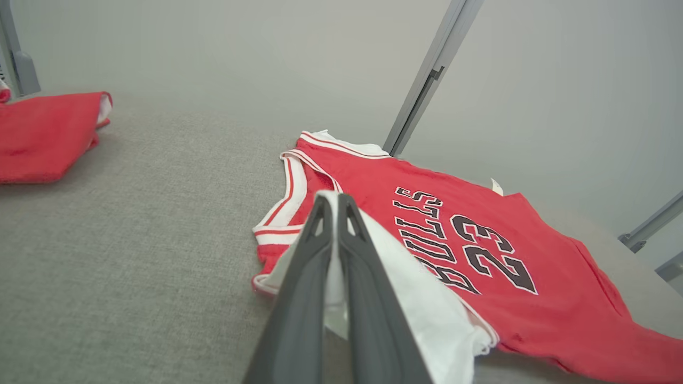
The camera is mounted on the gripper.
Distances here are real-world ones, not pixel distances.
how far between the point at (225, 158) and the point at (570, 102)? 0.877m
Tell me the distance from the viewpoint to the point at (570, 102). 0.691m
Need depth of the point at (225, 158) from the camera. 0.303m
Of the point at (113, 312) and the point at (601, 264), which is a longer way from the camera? The point at (601, 264)
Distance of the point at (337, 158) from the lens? 0.378m
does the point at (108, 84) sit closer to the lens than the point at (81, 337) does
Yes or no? No
